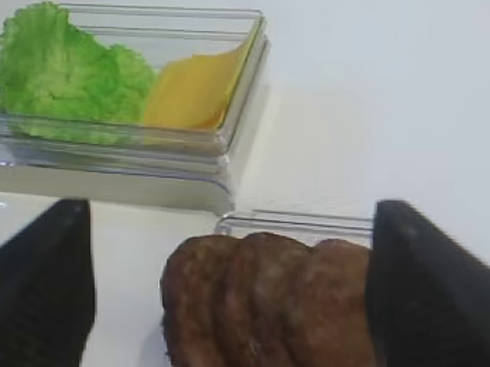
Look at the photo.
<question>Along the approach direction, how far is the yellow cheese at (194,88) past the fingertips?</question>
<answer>39.2 centimeters</answer>
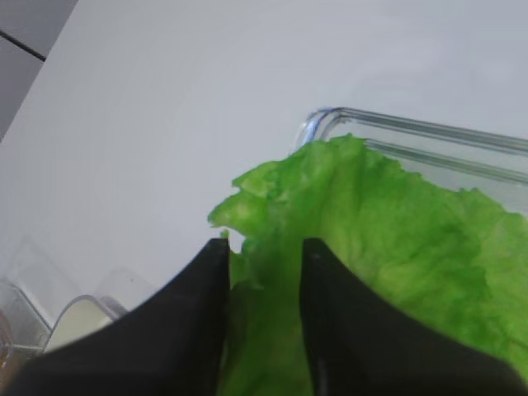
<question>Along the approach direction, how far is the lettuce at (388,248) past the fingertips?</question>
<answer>2.2 centimeters</answer>
